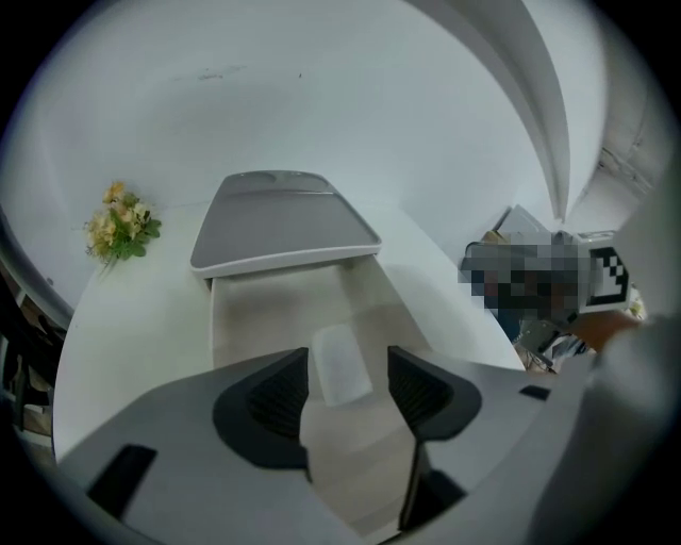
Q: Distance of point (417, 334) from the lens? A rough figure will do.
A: about 14 cm
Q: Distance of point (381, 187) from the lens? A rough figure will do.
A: about 45 cm
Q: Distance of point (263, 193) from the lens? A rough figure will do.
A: about 21 cm
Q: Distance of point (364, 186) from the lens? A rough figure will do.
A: about 43 cm
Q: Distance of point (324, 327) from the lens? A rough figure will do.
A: about 17 cm
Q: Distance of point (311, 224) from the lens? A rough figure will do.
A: about 18 cm
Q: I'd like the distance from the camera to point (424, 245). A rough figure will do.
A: about 37 cm
